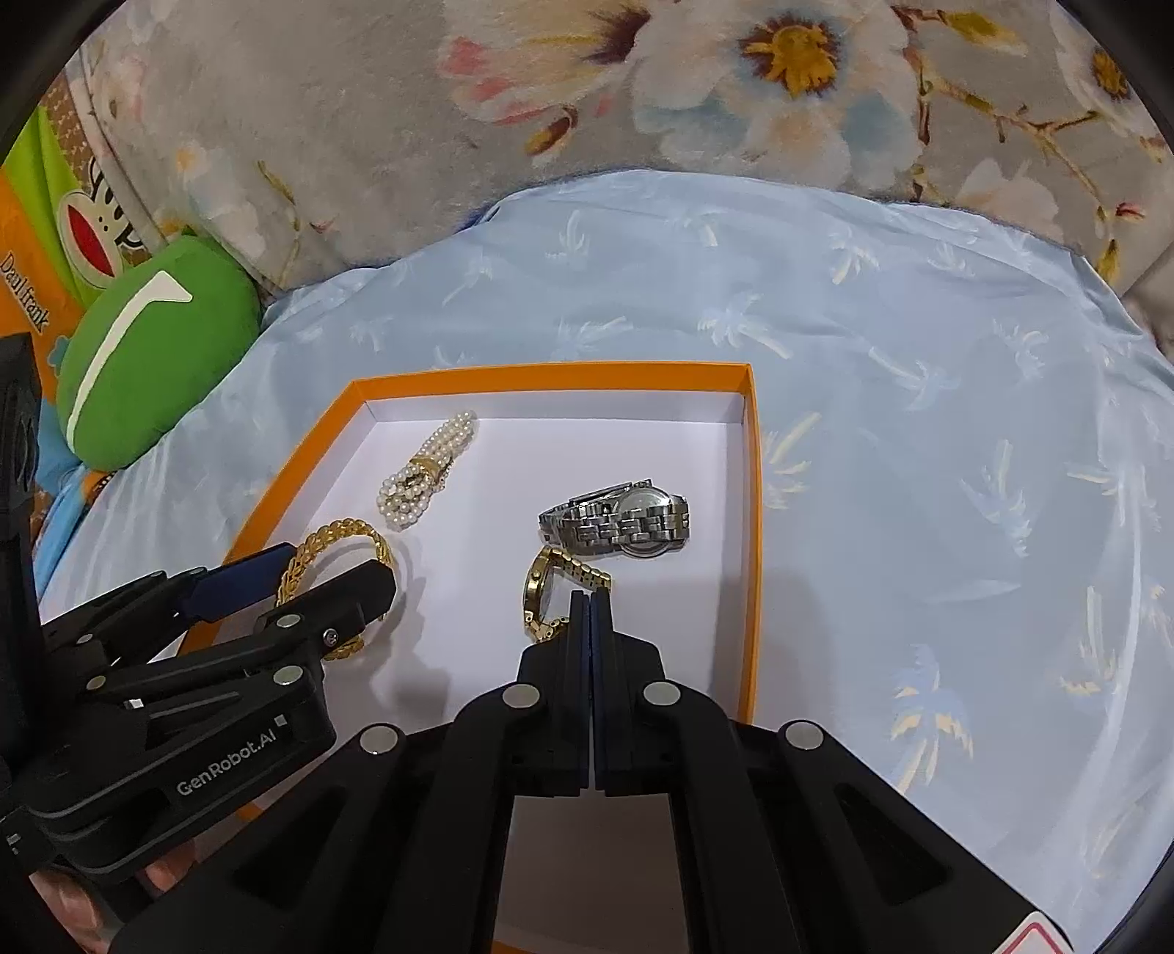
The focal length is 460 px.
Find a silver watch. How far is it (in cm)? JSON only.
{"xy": [637, 518], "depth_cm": 15.3}
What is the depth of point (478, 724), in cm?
6.9
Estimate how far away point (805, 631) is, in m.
0.13
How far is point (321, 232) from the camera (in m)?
0.36
